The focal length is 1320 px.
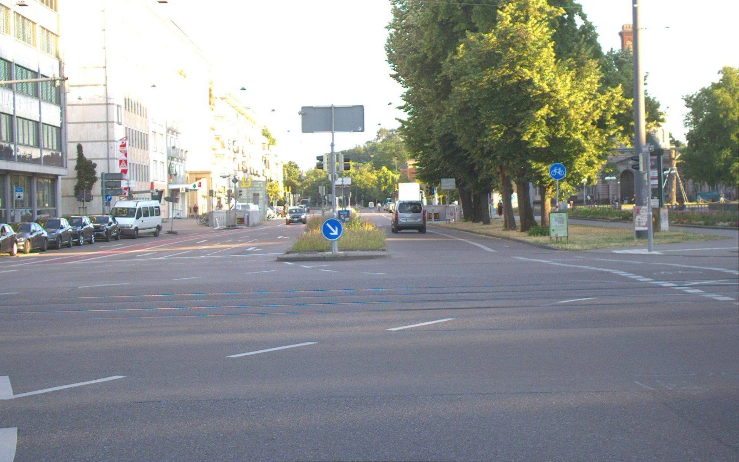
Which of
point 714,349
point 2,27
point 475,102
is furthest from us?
point 2,27

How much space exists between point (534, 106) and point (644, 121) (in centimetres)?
545

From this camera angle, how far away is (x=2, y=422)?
9.56 metres

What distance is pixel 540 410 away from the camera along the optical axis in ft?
32.3

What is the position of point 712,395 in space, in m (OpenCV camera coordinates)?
(2.78, 1.36, 10.62)

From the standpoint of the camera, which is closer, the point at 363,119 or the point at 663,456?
the point at 663,456

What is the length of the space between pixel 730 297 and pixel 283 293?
729 cm

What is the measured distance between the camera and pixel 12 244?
187 feet

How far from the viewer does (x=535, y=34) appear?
53.5m

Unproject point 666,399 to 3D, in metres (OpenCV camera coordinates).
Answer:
(2.38, 1.37, 10.49)

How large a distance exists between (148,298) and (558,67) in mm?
34493

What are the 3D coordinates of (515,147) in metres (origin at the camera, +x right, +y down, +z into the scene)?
(6.44, -3.39, 57.07)

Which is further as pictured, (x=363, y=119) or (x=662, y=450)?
(x=363, y=119)

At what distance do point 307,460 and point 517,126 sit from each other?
156ft

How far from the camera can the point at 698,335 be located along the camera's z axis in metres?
14.7

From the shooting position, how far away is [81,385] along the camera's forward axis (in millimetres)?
11485

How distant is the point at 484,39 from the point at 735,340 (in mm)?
43408

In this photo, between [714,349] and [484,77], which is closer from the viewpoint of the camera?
[714,349]

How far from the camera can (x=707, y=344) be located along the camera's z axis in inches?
545

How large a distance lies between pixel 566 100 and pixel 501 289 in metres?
31.3

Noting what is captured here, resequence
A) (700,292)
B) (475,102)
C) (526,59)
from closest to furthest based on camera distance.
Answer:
(700,292) < (526,59) < (475,102)

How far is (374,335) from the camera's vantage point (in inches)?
599

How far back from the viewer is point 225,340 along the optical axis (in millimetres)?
14757
